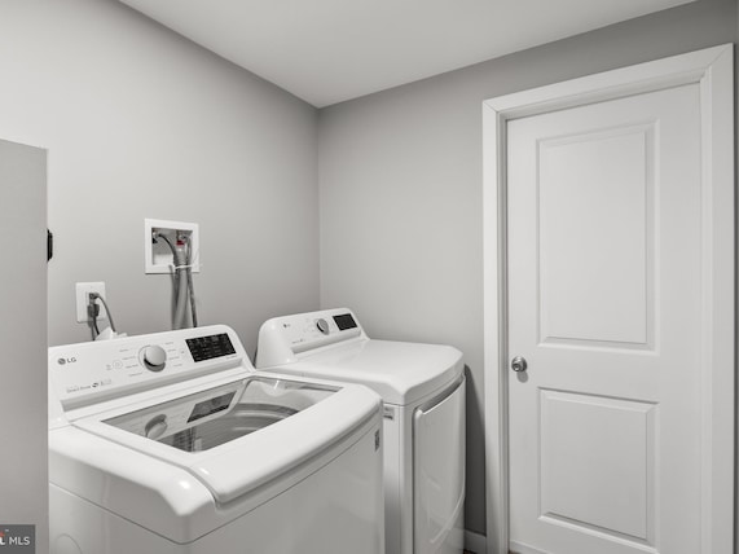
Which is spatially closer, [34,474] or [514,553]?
[34,474]

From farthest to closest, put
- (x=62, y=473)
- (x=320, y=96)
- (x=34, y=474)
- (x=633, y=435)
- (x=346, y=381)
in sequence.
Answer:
(x=320, y=96), (x=633, y=435), (x=346, y=381), (x=62, y=473), (x=34, y=474)

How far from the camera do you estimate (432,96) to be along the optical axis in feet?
6.94

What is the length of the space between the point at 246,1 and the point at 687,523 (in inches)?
103

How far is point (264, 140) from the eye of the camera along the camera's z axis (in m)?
2.08

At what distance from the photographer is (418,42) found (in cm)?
179

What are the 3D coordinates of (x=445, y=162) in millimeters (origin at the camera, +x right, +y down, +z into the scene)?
(378, -570, 2080)

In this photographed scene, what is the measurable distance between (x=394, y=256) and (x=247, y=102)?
1054 millimetres

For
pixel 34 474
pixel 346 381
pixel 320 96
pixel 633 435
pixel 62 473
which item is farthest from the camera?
pixel 320 96

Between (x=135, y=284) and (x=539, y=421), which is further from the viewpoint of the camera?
(x=539, y=421)

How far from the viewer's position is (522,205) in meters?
1.97

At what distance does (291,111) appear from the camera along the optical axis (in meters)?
2.28

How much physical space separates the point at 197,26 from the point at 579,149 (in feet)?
5.48

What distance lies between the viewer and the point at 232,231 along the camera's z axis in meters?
1.90

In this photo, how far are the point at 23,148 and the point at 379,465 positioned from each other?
3.56ft

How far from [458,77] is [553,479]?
194cm

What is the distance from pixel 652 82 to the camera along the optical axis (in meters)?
1.65

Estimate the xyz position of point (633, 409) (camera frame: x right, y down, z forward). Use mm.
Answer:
(1100, 553, 1762)

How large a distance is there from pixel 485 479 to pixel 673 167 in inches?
61.6

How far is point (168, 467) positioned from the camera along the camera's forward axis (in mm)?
764

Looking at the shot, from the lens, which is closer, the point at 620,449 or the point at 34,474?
the point at 34,474

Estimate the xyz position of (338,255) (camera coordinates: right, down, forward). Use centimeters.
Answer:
(-18, -12, 242)

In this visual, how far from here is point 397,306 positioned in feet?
7.33
